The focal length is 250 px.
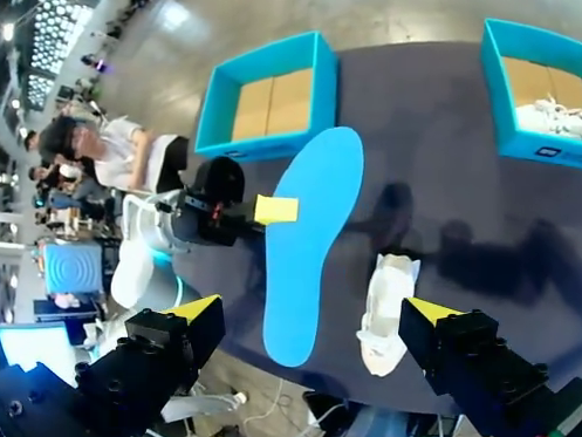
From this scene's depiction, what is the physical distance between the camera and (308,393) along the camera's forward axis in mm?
1008

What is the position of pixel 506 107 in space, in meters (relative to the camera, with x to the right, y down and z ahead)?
(0.402, -0.210, 0.295)

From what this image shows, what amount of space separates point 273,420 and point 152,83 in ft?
14.292

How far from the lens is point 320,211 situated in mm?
227

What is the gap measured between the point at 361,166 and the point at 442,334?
0.587ft

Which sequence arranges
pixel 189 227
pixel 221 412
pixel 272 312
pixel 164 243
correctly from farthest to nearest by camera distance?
pixel 221 412
pixel 164 243
pixel 189 227
pixel 272 312

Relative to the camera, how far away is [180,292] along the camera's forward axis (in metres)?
0.377

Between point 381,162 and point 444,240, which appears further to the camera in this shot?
point 381,162

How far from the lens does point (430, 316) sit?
0.082 meters

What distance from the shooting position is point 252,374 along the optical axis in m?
1.633

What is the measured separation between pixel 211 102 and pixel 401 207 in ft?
2.031

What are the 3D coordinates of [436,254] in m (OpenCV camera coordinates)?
(0.307, 0.080, 0.456)

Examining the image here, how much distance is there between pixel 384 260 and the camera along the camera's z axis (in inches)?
16.79

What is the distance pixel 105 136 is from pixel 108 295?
3.585 m

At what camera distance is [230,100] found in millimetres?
740

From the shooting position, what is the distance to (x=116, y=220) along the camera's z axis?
9.265 ft

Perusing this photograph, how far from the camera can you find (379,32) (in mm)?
1292

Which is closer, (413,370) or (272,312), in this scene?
(272,312)

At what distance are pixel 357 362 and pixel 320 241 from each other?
1.550ft

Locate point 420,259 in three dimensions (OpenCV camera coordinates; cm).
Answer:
(27.7, 9.1, 47.2)

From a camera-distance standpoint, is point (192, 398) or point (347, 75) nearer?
point (347, 75)

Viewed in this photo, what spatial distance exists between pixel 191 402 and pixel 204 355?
78.41 inches

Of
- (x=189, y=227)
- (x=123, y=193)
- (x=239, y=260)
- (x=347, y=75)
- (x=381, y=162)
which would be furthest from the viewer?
(x=123, y=193)
